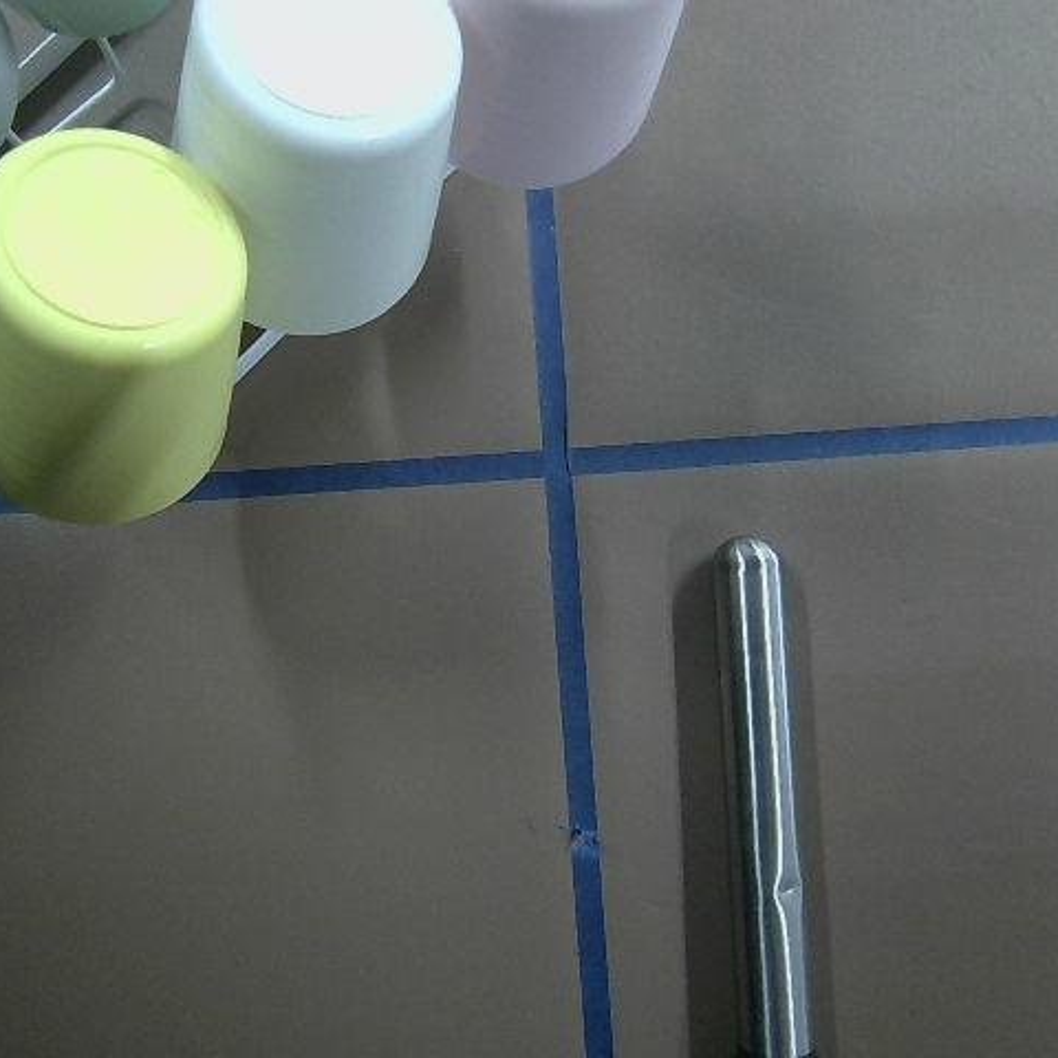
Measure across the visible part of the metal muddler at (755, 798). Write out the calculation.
Actual size ≈ 2.1 cm
Endpoints: (730, 800), (794, 796)
Apparent size = √((794 - 730)² + (800 - 796)²) = 64 px
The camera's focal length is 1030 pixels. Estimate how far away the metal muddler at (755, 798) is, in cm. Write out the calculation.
Distance = focal length · actual size / apparent size = 1030 · 2.1 / 64 = 33.8 cm
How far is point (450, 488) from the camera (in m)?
0.362
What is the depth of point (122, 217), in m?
0.216
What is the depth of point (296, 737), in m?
0.359
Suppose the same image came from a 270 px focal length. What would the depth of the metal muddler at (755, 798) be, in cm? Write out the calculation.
Distance = focal length · actual size / apparent size = 270 · 2.1 / 64 = 8.9 cm
